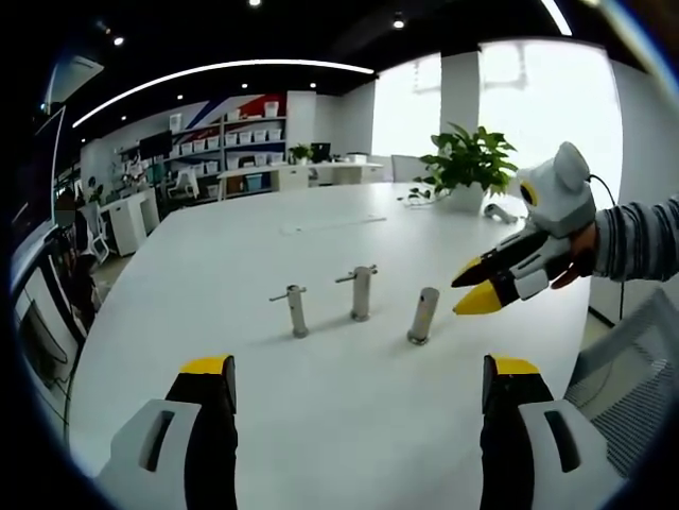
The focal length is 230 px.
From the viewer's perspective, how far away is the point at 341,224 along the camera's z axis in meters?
0.581

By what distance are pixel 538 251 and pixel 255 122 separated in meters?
5.535

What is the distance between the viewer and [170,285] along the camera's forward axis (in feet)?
0.982

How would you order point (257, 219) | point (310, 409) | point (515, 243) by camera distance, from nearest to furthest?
point (310, 409)
point (515, 243)
point (257, 219)

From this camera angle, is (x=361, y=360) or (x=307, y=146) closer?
(x=361, y=360)

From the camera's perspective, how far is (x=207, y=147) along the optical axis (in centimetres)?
368.2

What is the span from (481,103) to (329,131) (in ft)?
13.054

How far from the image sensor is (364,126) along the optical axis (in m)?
4.221

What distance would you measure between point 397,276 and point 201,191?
17.014 ft

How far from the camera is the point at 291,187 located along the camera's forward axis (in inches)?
106.46

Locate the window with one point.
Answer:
(520, 96)

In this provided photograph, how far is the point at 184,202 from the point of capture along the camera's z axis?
3485mm

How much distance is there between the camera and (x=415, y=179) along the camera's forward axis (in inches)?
34.57

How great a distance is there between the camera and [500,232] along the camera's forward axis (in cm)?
60.8

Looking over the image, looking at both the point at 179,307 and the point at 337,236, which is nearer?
the point at 179,307

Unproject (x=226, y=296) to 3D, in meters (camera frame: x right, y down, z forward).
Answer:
(-0.187, 0.053, 0.290)

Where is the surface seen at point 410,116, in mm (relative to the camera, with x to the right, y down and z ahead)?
(942, -2417, 3127)

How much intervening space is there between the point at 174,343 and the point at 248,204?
71.4cm
